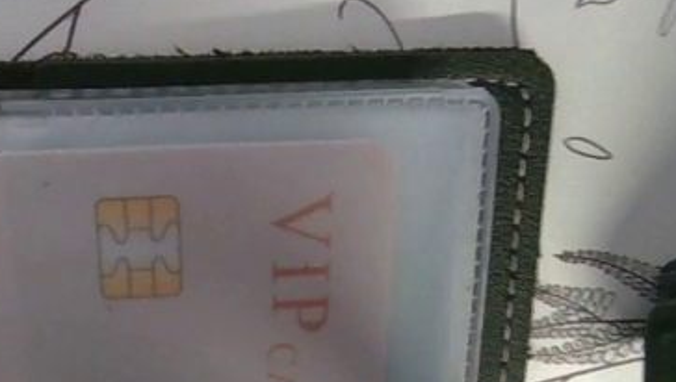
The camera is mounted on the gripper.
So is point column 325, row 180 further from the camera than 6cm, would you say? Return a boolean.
True
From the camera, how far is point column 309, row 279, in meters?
0.090m
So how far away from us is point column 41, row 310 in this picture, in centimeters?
8.2cm
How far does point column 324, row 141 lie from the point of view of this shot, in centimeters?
8.7cm
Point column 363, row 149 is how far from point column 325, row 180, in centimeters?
0.5cm
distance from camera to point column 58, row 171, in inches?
3.1in
